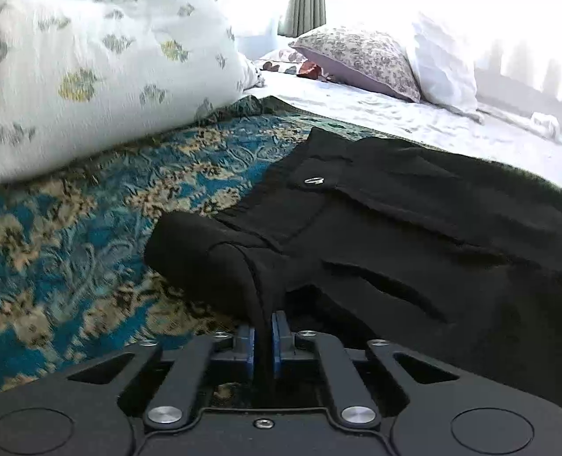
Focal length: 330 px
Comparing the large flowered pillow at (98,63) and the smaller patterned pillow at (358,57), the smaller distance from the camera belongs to the large flowered pillow.
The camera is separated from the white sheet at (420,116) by 26.2 in.
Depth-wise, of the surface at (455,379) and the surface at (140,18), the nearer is the surface at (455,379).
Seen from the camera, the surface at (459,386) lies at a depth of 2.5 in.
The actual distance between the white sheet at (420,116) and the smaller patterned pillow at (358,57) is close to 12.9 in.
